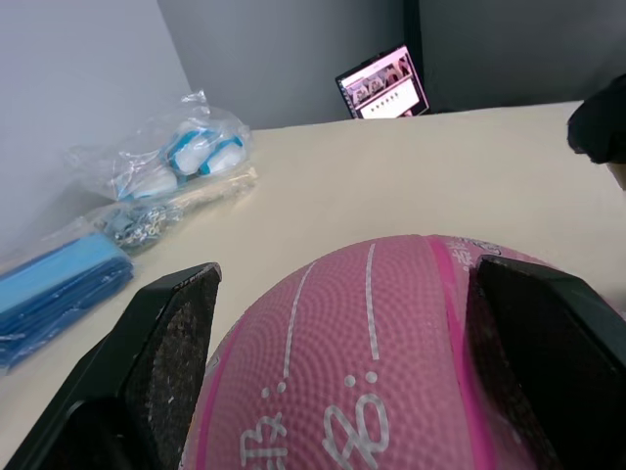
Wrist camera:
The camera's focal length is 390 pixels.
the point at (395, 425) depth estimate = 6.9 centimetres
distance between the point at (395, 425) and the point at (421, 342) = 1.8 centimetres
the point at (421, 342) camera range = 8.0 centimetres
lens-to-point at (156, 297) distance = 7.3 centimetres
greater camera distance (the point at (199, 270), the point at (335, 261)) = The point at (335, 261)
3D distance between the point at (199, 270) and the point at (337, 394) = 4.2 centimetres
